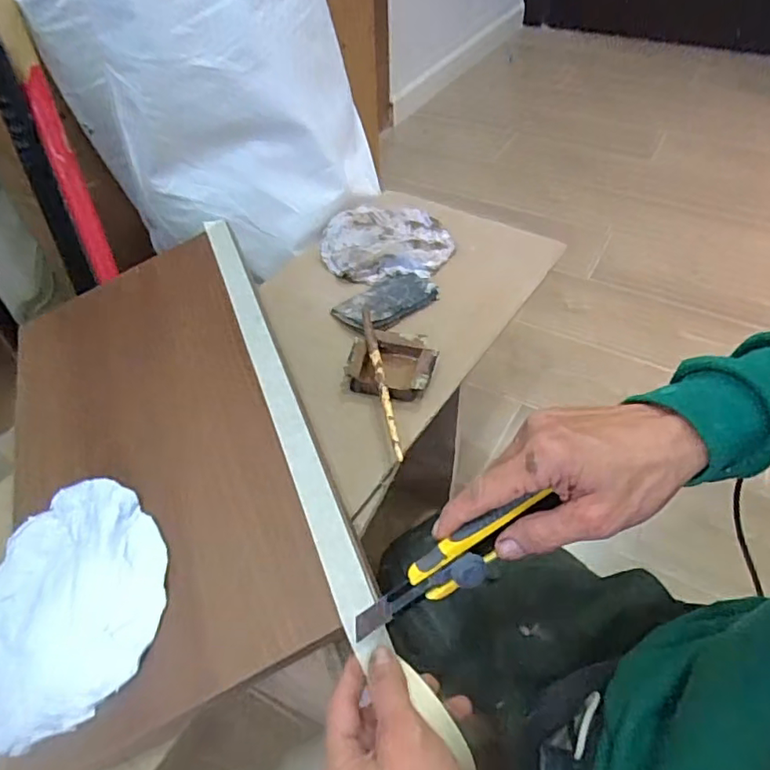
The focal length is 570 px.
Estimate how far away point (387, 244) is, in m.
0.772
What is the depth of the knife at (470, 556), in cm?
34.5
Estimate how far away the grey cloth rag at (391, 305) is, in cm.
70.0
